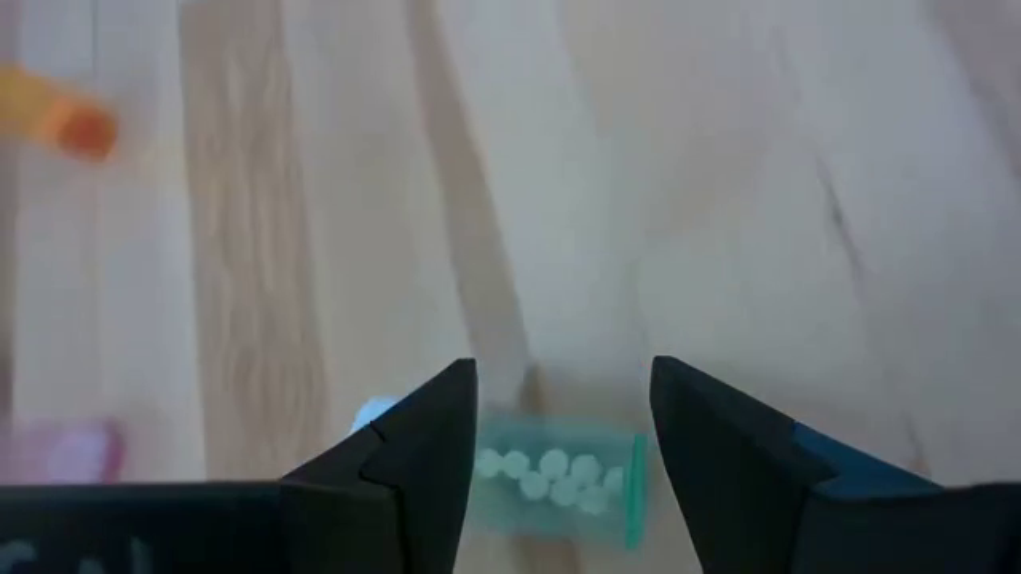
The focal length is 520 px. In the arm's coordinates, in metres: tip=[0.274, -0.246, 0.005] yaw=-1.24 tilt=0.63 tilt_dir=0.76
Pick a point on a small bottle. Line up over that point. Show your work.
Small bottle: pixel (55, 117)
Spot straight below the gripper: (576, 384)
Error right in the image: about -0.177 m
Error up in the image: about 0.092 m
Image right, in the arm's axes = (cos(yaw), sin(yaw)) = (cos(-1.24), sin(-1.24)) = (0.325, -0.946)
Image up, in the arm's axes = (-sin(yaw), cos(yaw)) = (0.946, 0.325)
Move = error right * image right + error up * image up = -0.177 * (0.325, -0.946) + 0.092 * (0.946, 0.325) = (0.030, 0.197) m
New position = tip + move = (0.274, -0.246) + (0.030, 0.197) = (0.304, -0.049) m
Distance to move = sqrt(0.030^2 + 0.197^2) = 0.199 m
Lined up before moving (within 0.02 m)? 0.199 >= 0.02, so no
